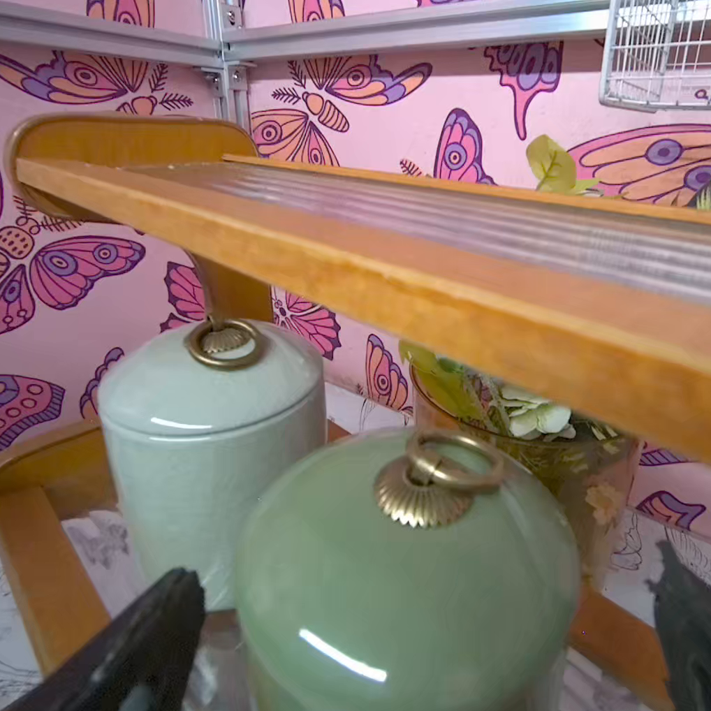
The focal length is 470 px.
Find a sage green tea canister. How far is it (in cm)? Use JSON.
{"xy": [410, 566], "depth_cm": 9.2}
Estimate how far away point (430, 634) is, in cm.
8.4
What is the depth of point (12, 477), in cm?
21.4
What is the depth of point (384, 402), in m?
0.653
